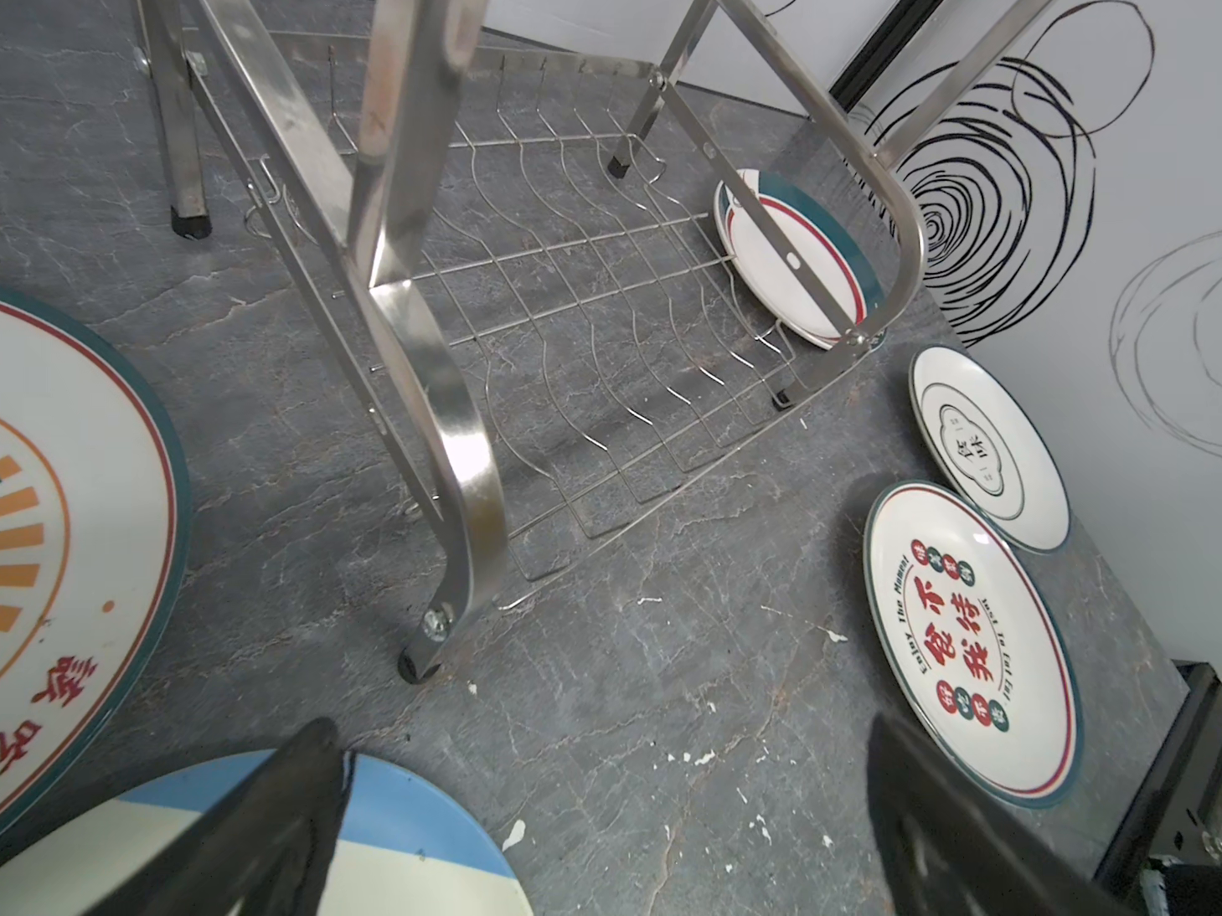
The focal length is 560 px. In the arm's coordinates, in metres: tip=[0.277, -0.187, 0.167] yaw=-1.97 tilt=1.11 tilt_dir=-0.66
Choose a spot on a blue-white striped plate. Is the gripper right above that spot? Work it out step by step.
Blue-white striped plate: pixel (415, 855)
Going straight down, the gripper lands at: (413, 788)
Error right in the image ≈ 0.006 m
Error up in the image ≈ -0.019 m
Image right, in the arm's axes = (cos(yaw), sin(yaw)) = (cos(-1.97), sin(-1.97)) = (-0.389, -0.921)
Image up, in the arm's axes = (-sin(yaw), cos(yaw)) = (0.921, -0.389)
Move = error right × image right + error up × image up = 0.006 × (-0.389, -0.921) + (-0.019) × (0.921, -0.389) = (-0.020, 0.002) m
Goal = tip + move = (0.277, -0.187) + (-0.020, 0.002) = (0.257, -0.185) m
Distance to move = √((-0.020)² + 0.002²) = 0.02010 m
Lined up (within 0.02 m)? 0.02010 ≥ 0.02, so no
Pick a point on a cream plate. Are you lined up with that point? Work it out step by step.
Cream plate: pixel (968, 635)
Going straight down, the gripper lands at: (413, 788)
Error right in the image ≈ 0.373 m
Error up in the image ≈ 0.089 m
Image right, in the arm's axes = (cos(yaw), sin(yaw)) = (cos(-1.97), sin(-1.97)) = (-0.389, -0.921)
Image up, in the arm's axes = (-sin(yaw), cos(yaw)) = (0.921, -0.389)
Move = error right × image right + error up × image up = 0.373 × (-0.389, -0.921) + 0.089 × (0.921, -0.389) = (-0.063, -0.378) m
Goal = tip + move = (0.277, -0.187) + (-0.063, -0.378) = (0.214, -0.565) m
Distance to move = √((-0.063)² + (-0.378)²) = 0.383 m
Lined up (within 0.02 m)? 0.383 ≥ 0.02, so no
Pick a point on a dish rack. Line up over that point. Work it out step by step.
Dish rack: pixel (583, 362)
Going straight down, the gripper lands at: (413, 788)
Error right in the image ≈ 0.069 m
Error up in the image ≈ 0.216 m
Image right, in the arm's axes = (cos(yaw), sin(yaw)) = (cos(-1.97), sin(-1.97)) = (-0.389, -0.921)
Image up, in the arm's axes = (-sin(yaw), cos(yaw)) = (0.921, -0.389)
Move = error right × image right + error up × image up = 0.069 × (-0.389, -0.921) + 0.216 × (0.921, -0.389) = (0.172, -0.148) m
Goal = tip + move = (0.277, -0.187) + (0.172, -0.148) = (0.449, -0.335) m
Distance to move = √(0.172² + (-0.148)²) = 0.227 m
Lined up already (within 0.02 m)? 0.227 ≥ 0.02, so no
